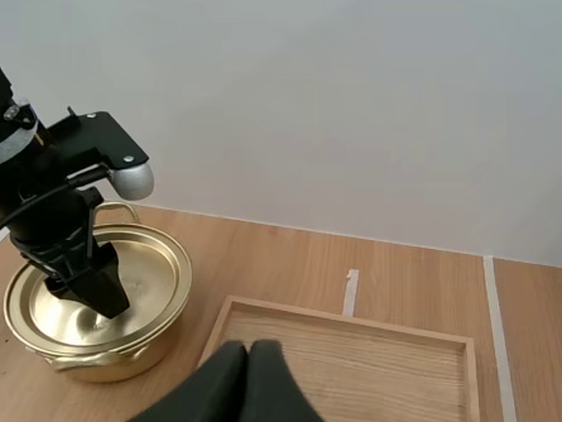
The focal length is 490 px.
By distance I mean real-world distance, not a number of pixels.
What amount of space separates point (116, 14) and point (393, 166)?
0.335m

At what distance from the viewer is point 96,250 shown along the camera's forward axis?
0.399 m

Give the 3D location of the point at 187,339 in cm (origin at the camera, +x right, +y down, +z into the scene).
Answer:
(-9.7, 13.4, 51.3)

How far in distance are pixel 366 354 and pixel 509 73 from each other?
308 millimetres

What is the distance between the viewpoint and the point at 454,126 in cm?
50.8

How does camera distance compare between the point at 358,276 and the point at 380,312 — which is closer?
the point at 380,312

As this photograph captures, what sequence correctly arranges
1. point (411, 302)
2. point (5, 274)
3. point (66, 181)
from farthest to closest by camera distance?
1. point (5, 274)
2. point (411, 302)
3. point (66, 181)

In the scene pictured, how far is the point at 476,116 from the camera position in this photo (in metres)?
0.495

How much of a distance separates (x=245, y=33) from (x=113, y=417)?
0.388m

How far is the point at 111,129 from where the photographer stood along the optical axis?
387mm

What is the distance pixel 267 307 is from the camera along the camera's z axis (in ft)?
1.692

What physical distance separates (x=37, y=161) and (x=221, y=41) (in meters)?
0.237

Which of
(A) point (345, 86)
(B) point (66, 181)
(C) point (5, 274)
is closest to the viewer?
(B) point (66, 181)

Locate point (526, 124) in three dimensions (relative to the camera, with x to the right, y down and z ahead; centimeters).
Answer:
(25.0, -8.9, 48.8)

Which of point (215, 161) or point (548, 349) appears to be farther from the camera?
point (215, 161)

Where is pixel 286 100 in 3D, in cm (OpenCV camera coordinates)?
(0.6, -11.9, 53.5)

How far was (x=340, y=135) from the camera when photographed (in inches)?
21.51

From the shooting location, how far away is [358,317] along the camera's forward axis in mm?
532

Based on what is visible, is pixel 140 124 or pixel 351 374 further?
pixel 140 124

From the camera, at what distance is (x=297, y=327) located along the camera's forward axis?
1.678ft

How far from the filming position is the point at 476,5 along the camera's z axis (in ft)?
1.415

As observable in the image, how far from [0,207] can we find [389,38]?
1.184 ft

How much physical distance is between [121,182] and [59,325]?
0.554ft
